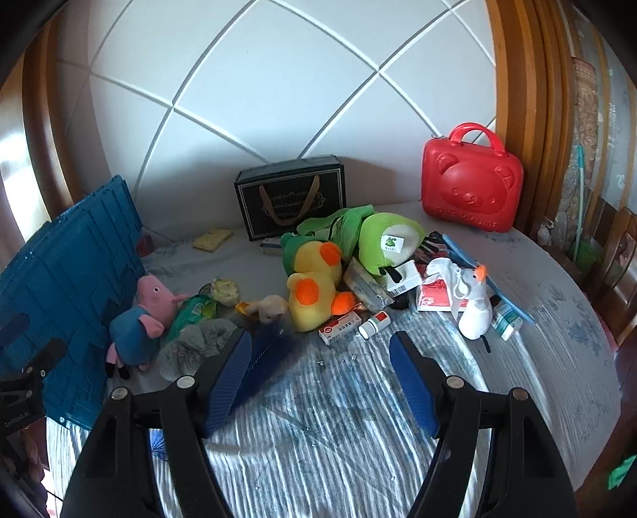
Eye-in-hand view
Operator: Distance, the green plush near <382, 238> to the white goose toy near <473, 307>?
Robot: 0.189m
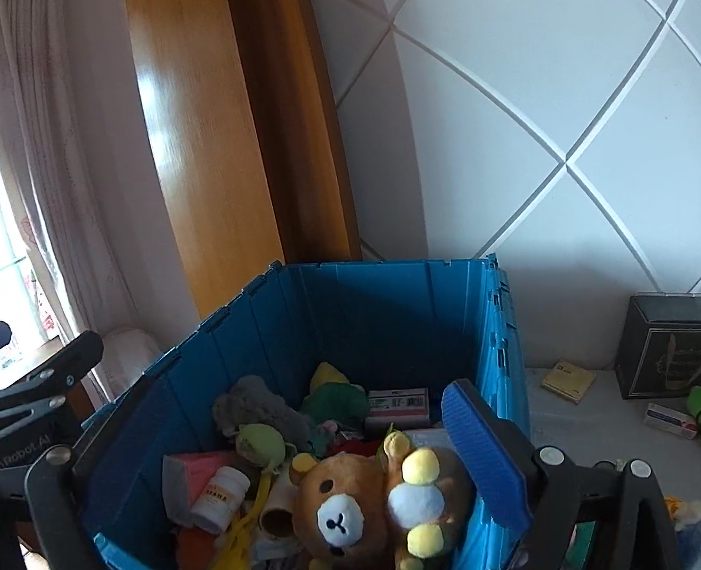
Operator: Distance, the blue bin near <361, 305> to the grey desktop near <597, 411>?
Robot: 0.534m
